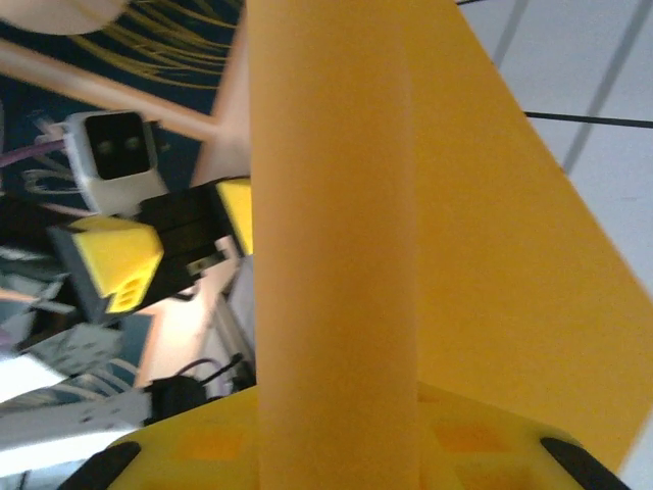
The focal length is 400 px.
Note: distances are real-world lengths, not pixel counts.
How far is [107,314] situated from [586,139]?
12.16 inches

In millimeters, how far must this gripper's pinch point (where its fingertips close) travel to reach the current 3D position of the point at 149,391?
475

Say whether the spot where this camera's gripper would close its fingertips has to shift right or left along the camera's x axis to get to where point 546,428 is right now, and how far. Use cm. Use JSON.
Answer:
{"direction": "right", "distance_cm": 3.4}

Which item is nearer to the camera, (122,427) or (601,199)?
(601,199)

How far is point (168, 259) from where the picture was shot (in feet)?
0.918

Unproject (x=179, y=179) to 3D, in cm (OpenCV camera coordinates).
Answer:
(-26.0, -12.4, 71.1)

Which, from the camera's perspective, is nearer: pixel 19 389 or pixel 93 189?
pixel 93 189

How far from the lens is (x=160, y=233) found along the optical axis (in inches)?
11.01

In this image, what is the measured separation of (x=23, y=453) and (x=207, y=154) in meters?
0.499

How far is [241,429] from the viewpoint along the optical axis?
6.9cm

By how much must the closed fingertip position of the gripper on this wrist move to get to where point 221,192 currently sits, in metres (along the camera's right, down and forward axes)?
(-0.079, -0.076, 0.203)

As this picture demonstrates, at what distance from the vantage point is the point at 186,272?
0.945ft

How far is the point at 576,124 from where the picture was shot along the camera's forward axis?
266 millimetres

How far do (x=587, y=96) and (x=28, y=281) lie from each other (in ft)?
1.387

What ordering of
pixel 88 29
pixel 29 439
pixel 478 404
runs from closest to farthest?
1. pixel 478 404
2. pixel 29 439
3. pixel 88 29

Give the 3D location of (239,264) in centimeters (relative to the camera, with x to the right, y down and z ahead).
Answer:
(-16.3, 2.9, 75.8)

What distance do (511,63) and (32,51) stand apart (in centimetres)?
63.3

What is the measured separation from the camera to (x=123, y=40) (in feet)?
2.003

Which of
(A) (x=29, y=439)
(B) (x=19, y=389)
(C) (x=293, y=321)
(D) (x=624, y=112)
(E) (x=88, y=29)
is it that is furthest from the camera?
(E) (x=88, y=29)

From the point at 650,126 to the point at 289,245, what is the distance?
0.272 m

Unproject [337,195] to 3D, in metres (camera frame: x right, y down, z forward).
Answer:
(0.001, -0.007, 0.052)

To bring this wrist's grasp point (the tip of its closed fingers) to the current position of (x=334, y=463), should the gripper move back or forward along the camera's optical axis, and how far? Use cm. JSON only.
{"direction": "back", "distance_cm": 4.3}

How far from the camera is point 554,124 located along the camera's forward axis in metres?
0.280

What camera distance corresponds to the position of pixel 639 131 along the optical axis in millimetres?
235

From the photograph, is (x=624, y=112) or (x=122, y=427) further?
(x=122, y=427)

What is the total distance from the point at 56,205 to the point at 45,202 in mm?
15

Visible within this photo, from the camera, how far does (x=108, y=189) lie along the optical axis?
0.873 ft
